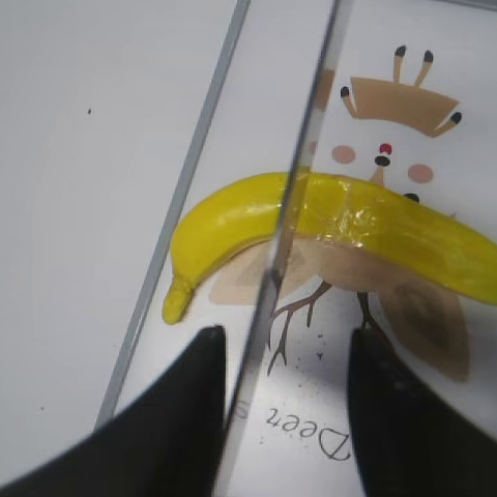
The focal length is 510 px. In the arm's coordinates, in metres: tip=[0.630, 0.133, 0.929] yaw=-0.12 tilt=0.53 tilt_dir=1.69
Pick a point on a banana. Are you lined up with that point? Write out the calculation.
Banana: pixel (346, 211)
Going straight down, the gripper lands at: (324, 339)
Gap right in the image ≈ 0.013 m
Gap up in the image ≈ 0.063 m
Image right, in the arm's axes = (cos(yaw), sin(yaw)) = (cos(-0.12), sin(-0.12)) = (0.993, -0.120)
Image up, in the arm's axes = (-sin(yaw), cos(yaw)) = (0.120, 0.993)
Move = gap right · image right + gap up · image up = 0.013 · (0.993, -0.120) + 0.063 · (0.120, 0.993) = (0.020, 0.061) m
Target = tip + move = (0.630, 0.133) + (0.020, 0.061) = (0.650, 0.194) m
Length of the move = √(0.020² + 0.061²) = 0.064 m
Lined up (within 0.02 m)? 0.064 ≥ 0.02, so no
